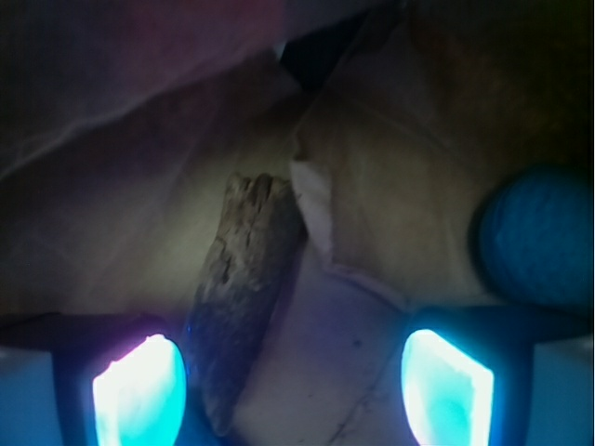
Q1. How far does the camera sit from the surface at (x=323, y=45)?
A1. 9 cm

Q2. How far away does the surface at (x=352, y=229) sit from the point where this was shot?
A2. 9 cm

Q3. distance camera the surface at (x=246, y=159)
A3. 9 cm

Q4. The surface at (x=159, y=154): less than 17 cm from camera? Reply YES or NO.
A4. YES

Q5. What depth does the camera see the surface at (x=214, y=407) at?
A5. 8 cm

Q6. How far is the surface at (x=323, y=45) away from the surface at (x=214, y=407)?
A6. 11 cm

Q7. i need the depth for the surface at (x=250, y=68)
A7. 9 cm

